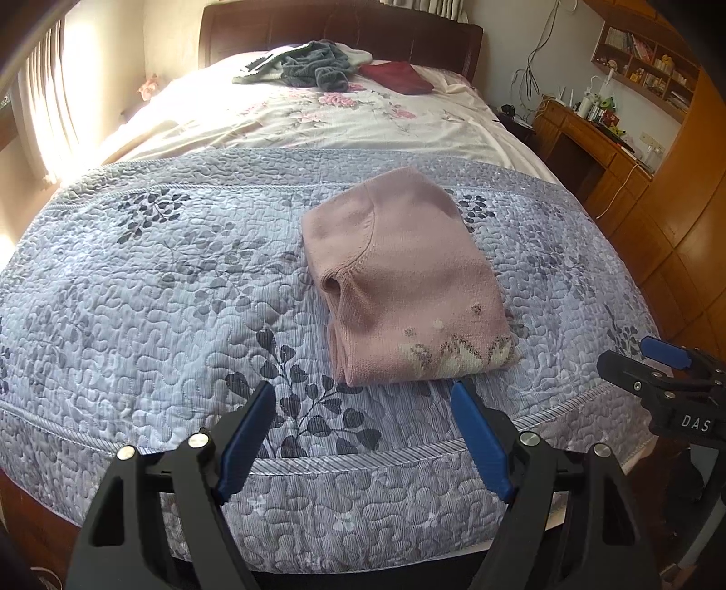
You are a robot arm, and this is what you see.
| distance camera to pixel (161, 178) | 43.7 cm. |
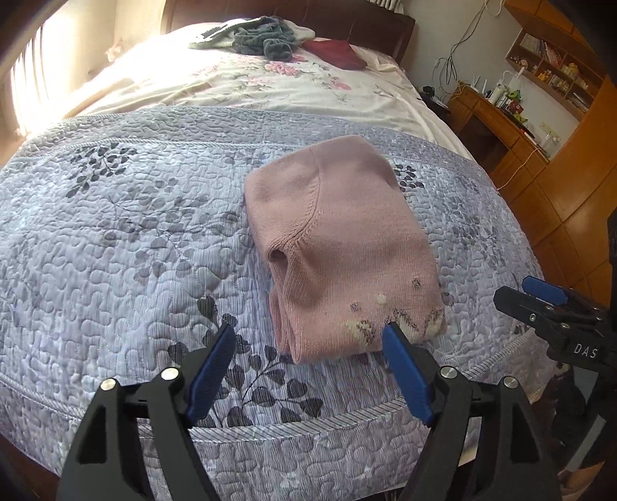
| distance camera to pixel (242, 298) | 26.2 cm. |
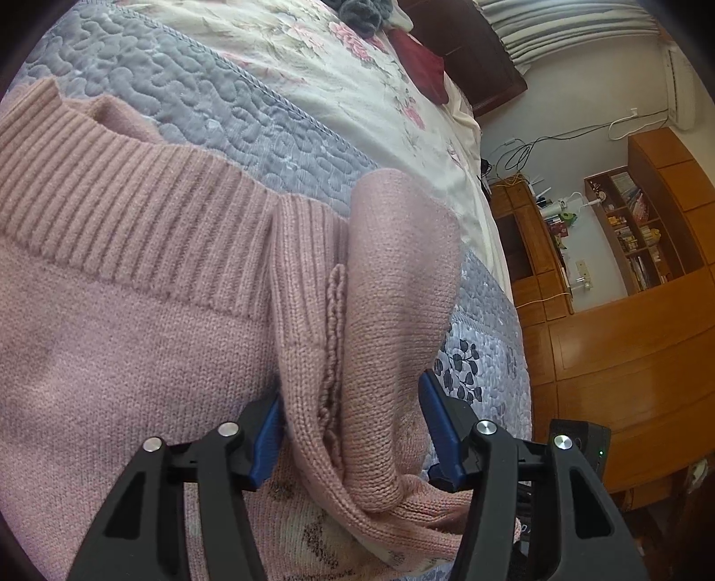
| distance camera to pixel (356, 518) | 8.5 cm. |
